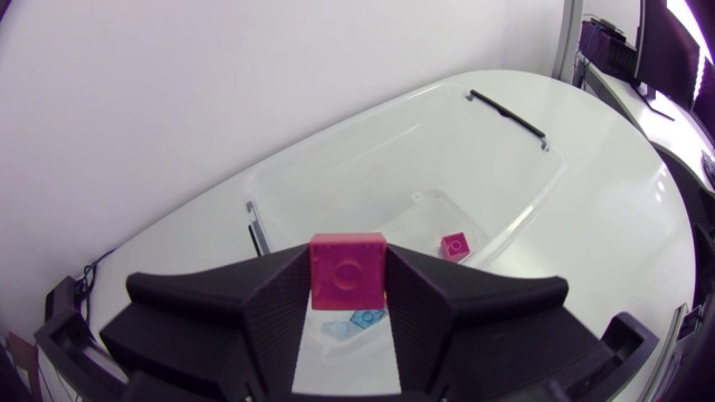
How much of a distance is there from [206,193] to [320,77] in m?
0.343

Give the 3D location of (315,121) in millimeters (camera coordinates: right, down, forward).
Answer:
(-69, -134, 543)

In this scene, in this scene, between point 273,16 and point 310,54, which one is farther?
point 310,54

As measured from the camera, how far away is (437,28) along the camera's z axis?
53.1cm

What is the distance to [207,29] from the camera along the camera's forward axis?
309 mm

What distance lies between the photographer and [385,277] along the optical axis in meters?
0.099

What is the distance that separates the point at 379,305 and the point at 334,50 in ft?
1.563

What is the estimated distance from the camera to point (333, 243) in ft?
0.331

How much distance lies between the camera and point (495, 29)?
63.0 cm

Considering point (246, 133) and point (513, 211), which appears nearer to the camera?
point (513, 211)

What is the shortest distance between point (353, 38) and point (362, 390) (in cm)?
58.5

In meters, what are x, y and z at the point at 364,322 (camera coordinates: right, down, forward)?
(0.022, 0.171, 0.275)

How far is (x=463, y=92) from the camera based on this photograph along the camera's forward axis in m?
0.272

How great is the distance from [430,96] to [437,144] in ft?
0.258

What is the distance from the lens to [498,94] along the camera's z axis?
55.9cm

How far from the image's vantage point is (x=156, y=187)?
1.386 ft

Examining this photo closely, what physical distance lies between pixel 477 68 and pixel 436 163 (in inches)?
22.56

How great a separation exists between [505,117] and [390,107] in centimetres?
13.0

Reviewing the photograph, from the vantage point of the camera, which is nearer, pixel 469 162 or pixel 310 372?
pixel 310 372

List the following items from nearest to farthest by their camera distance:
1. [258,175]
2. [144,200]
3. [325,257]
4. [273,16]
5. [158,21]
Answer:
[325,257] → [258,175] → [158,21] → [273,16] → [144,200]

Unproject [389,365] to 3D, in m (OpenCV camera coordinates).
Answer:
(0.050, 0.219, 0.241)

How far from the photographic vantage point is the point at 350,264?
10.1cm

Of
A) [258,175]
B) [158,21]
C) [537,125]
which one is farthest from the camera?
[537,125]
